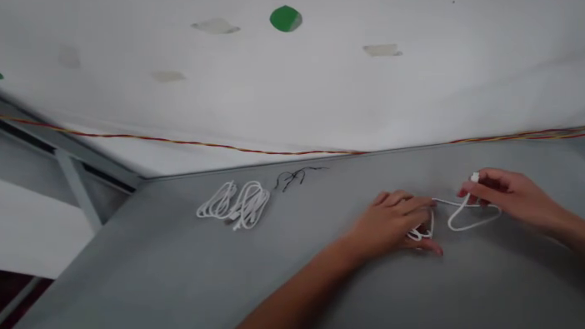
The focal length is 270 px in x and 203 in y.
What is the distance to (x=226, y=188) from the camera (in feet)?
1.99

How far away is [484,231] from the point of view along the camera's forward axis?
0.36 metres

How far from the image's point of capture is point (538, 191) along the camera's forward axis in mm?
261

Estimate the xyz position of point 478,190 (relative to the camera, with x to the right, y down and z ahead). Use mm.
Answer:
(238, 49, 302)

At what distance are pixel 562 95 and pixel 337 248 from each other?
0.48 meters

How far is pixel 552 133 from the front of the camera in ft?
1.27

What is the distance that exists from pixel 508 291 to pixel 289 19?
21.75 inches

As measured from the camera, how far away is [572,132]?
1.208 ft

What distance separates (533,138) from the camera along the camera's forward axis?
0.40m

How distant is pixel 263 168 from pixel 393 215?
34.2cm

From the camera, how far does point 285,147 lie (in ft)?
1.82

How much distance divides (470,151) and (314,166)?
12.68 inches

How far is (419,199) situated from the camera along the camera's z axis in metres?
0.37

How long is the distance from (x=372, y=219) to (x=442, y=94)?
282 mm

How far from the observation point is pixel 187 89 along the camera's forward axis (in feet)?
1.55

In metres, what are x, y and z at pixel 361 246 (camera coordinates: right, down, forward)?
(0.090, 0.141, 0.354)

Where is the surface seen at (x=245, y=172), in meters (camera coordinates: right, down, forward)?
(-0.092, 0.019, 0.641)

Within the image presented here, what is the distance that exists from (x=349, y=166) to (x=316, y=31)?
0.32 metres
